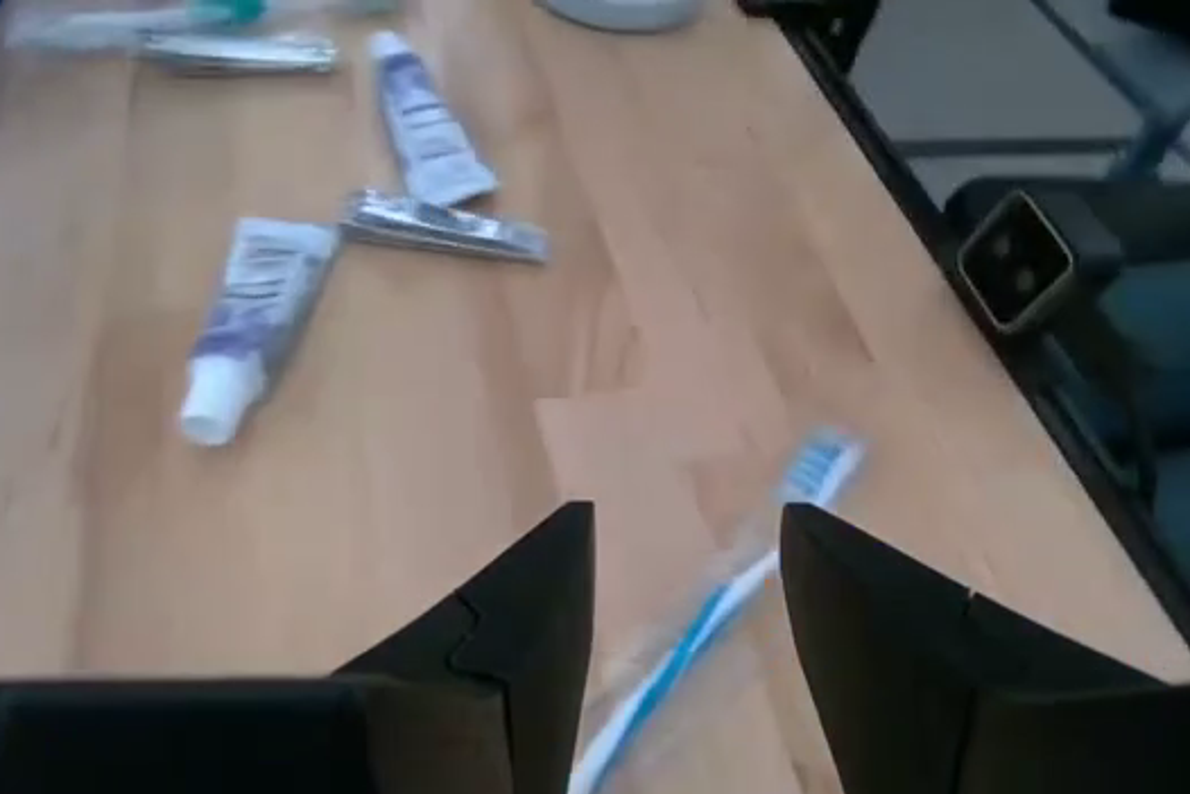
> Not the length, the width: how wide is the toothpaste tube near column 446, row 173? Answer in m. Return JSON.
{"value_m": 0.028}
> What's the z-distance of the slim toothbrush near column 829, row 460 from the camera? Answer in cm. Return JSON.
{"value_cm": 26.0}
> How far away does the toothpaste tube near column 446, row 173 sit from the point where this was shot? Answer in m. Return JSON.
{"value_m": 0.302}
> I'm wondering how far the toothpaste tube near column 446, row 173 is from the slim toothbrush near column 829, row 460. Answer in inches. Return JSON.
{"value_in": 7.5}
